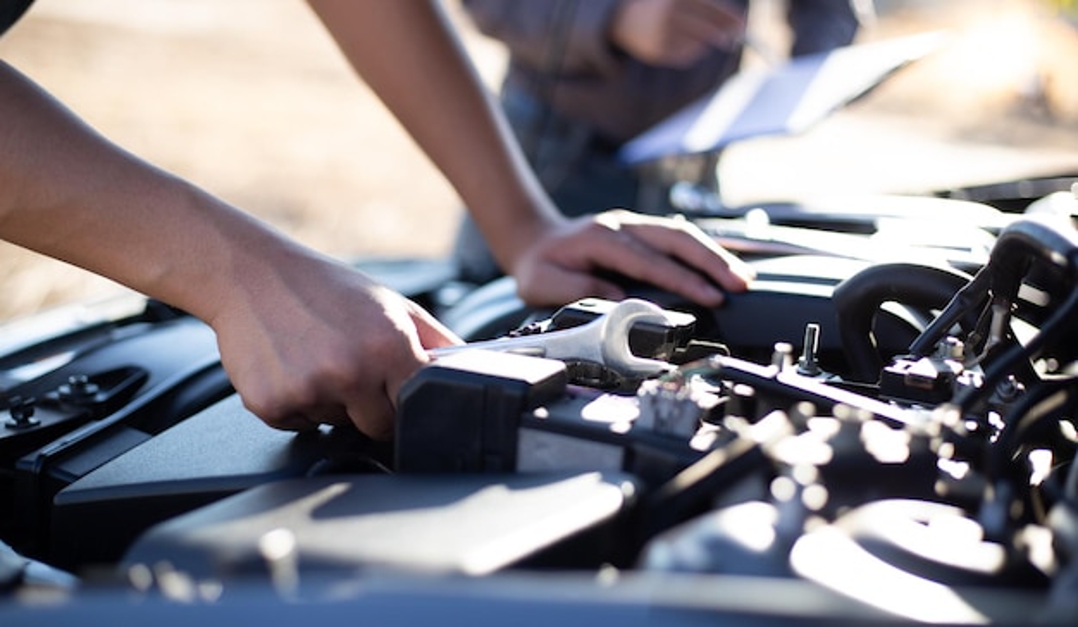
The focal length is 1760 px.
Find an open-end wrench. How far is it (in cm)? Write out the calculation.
Location: (586, 341)
Endpoints: (429, 352), (667, 321)
Apparent size = sqrt((667 - 429)^2 + (352 - 321)^2) = 240 px
Physical size ≈ 10.5 cm
Distance = focal length * physical size / apparent size = 1760 * 10.5 / 240 = 77.0 cm
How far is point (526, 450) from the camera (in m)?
0.684
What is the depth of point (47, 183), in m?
0.749
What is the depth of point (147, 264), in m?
0.768
